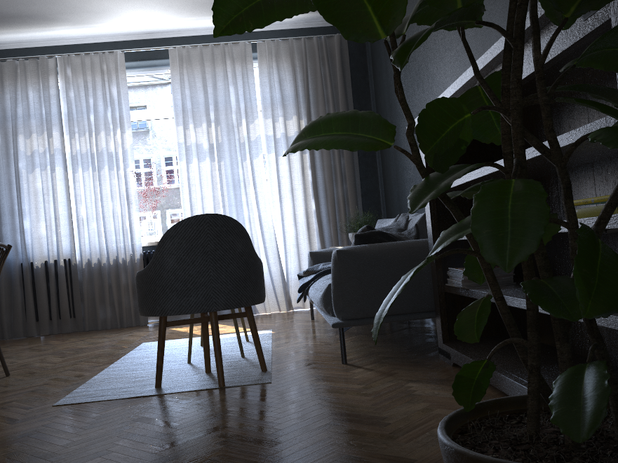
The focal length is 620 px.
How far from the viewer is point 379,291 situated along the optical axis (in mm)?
3107

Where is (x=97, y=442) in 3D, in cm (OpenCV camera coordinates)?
(-74, 74, 216)

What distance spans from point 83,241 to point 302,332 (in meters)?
2.82

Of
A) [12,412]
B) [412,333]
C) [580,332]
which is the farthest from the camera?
[412,333]

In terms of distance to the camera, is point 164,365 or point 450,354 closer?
point 450,354

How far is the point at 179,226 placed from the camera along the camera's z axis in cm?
285

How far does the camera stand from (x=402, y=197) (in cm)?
554

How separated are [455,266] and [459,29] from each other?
2170 millimetres

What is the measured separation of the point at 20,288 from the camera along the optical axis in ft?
20.3

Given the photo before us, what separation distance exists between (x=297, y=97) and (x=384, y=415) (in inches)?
185

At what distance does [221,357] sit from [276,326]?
2.17 meters

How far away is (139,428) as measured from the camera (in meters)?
2.29

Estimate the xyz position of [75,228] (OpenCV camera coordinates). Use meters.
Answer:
(-2.33, -0.03, 6.23)

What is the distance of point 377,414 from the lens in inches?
85.5

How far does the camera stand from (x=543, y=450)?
858 millimetres

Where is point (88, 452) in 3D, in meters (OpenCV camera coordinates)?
(-0.73, 0.73, 2.05)

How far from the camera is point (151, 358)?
3.94 m

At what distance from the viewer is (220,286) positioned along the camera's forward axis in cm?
290

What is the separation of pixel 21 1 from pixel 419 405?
5095 millimetres

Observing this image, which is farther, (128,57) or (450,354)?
(128,57)

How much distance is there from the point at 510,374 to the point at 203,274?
4.65ft

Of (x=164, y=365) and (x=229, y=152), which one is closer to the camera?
(x=164, y=365)

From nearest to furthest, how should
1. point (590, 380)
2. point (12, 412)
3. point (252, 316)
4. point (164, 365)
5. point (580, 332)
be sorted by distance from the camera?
point (590, 380) → point (580, 332) → point (12, 412) → point (252, 316) → point (164, 365)
